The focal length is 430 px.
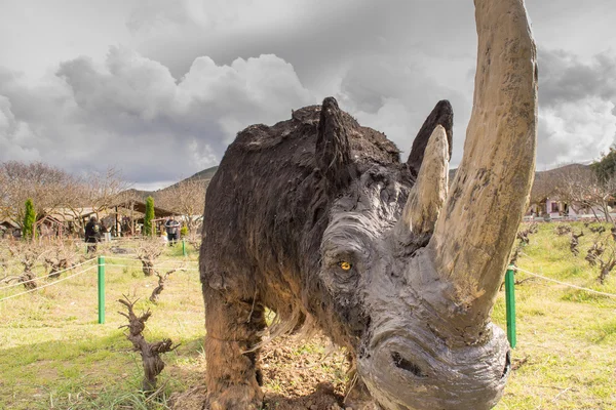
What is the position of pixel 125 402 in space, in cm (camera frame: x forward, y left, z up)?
(423, 178, -193)

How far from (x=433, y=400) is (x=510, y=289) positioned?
13.4 ft

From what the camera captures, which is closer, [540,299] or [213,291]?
[213,291]

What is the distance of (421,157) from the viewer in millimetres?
2996

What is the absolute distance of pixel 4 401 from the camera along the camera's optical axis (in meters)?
4.46

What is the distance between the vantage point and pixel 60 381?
16.3 ft

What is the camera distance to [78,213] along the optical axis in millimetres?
36000

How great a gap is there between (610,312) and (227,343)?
6120 millimetres

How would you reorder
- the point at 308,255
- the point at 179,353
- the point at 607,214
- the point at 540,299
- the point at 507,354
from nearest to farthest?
the point at 507,354
the point at 308,255
the point at 179,353
the point at 540,299
the point at 607,214

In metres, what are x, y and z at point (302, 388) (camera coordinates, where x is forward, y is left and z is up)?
(4.43, 0.06, -1.88)

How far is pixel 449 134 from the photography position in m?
2.97

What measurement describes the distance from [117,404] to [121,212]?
35.2 m

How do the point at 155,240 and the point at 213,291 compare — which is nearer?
the point at 213,291

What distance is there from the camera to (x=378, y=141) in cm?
358

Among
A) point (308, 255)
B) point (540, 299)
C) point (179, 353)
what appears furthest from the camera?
point (540, 299)

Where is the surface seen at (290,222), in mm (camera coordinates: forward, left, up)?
(3053, 126, -126)

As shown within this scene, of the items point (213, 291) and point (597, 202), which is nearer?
point (213, 291)

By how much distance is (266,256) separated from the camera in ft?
11.1

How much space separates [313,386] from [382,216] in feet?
9.13

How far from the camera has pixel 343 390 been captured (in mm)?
4305

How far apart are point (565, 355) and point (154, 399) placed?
4.55 m

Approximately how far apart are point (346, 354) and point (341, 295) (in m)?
1.71

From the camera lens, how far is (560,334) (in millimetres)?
5855
